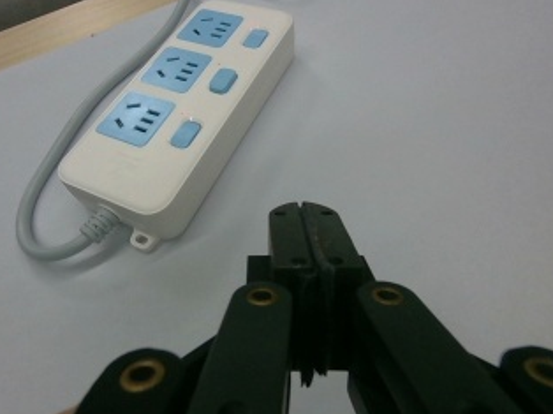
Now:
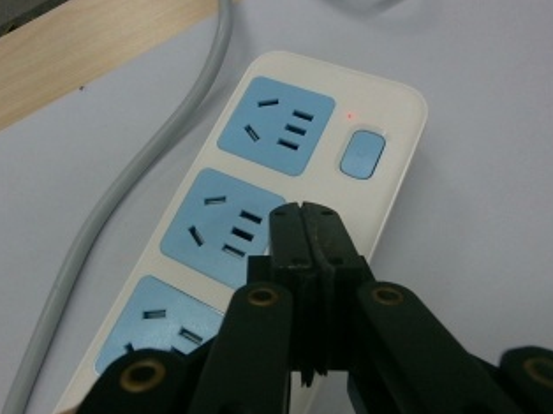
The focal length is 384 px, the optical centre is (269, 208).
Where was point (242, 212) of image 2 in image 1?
[187, 62]
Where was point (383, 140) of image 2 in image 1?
[267, 32]
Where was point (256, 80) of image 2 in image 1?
[201, 10]
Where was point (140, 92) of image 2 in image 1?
[131, 35]
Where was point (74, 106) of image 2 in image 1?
[87, 43]
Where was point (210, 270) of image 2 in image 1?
[167, 86]
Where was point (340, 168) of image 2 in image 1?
[243, 44]
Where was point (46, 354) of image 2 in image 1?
[59, 161]
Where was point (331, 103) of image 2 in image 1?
[241, 18]
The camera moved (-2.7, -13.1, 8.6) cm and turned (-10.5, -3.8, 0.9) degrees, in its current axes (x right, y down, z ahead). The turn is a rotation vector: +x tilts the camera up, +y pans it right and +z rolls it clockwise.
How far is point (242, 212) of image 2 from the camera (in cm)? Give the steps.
Same point in image 1: (187, 62)
Lens distortion: small
Corrected for the turn = (187, 62) rotated by (10.5, 3.8, -0.9) degrees = (204, -22)
Parallax in y = -22 - 212 = -234 px
Pixels from centre = -22 - 208 = -230 px
Depth = (focal length * move down - pixels from centre * move ahead) / parallax = (384 * (-13.1) - (-230) * 8.6) / (-234) = (-5030.4 - (-1978)) / (-234) = -3052.4 / (-234) = 13.0 cm
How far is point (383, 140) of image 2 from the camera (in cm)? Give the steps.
Same point in image 1: (267, 32)
Lens distortion: small
Corrected for the turn = (267, 32) rotated by (10.5, 3.8, -0.9) degrees = (290, -63)
Parallax in y = -63 - 140 = -203 px
Pixels from centre = -63 - 208 = -271 px
Depth = (focal length * move down - pixels from centre * move ahead) / parallax = (384 * (-13.1) - (-271) * 8.6) / (-203) = (-5030.4 - (-2330.6)) / (-203) = -2699.8 / (-203) = 13.3 cm
